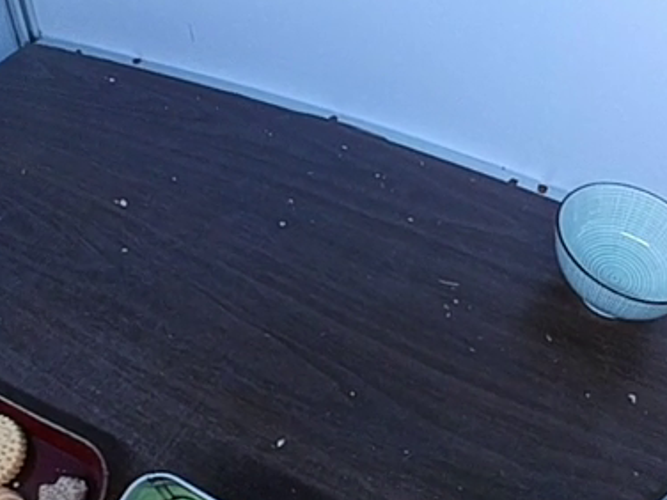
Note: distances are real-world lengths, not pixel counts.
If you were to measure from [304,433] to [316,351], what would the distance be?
58 millimetres

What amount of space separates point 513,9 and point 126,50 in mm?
459

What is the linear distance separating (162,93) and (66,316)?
0.284 metres

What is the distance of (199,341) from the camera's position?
385 mm

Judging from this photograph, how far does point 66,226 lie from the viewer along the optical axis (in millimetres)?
462

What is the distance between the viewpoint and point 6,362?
14.66 inches

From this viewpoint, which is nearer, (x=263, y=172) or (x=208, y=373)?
(x=208, y=373)

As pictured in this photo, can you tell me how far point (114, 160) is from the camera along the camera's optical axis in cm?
51.9

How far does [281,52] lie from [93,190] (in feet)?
0.719

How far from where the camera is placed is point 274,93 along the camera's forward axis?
1.934ft

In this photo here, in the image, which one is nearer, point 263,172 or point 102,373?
point 102,373

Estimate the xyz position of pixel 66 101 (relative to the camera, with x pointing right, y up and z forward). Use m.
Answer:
(-0.288, 0.161, 0.594)

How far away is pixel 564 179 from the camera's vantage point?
49.5 cm

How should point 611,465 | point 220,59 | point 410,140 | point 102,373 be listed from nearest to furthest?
point 611,465
point 102,373
point 410,140
point 220,59

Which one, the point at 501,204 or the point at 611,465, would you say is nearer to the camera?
the point at 611,465

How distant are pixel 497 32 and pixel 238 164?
0.239 m

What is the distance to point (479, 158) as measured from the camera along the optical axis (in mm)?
527

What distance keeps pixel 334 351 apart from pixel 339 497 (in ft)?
0.318

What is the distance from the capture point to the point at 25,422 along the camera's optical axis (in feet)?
1.079

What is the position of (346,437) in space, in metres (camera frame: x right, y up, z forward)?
(0.007, -0.108, 0.337)

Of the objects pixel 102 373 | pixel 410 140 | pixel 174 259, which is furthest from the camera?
pixel 410 140

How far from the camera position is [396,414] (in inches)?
13.67

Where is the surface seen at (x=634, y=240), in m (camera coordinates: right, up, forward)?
(0.221, 0.010, 0.407)
